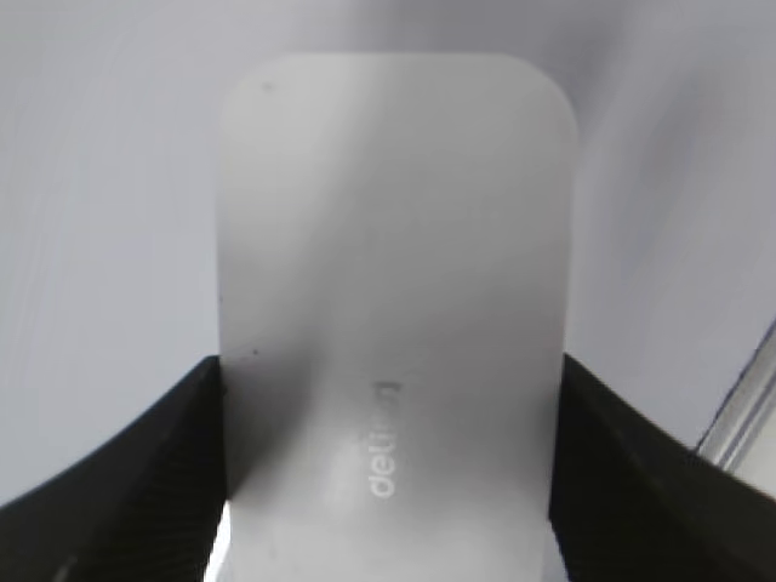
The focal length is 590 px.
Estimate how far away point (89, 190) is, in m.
0.225
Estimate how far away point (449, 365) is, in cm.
10.7
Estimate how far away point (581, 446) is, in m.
0.092
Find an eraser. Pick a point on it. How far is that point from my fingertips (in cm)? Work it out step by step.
Where the fingertips would meet: pixel (385, 393), depth ≈ 12.1 cm
Eraser: pixel (393, 303), depth ≈ 10.6 cm
Forward = object depth - fingertip depth = 10.6 - 12.1 = -1.5 cm
Right of the fingertips ≈ 0.2 cm
Down from the fingertips ≈ -1.9 cm
Straight-line distance = √(forward² + right² + down²) = √((-1.5)² + 0.2² + (-1.9)²) = 2.4 cm
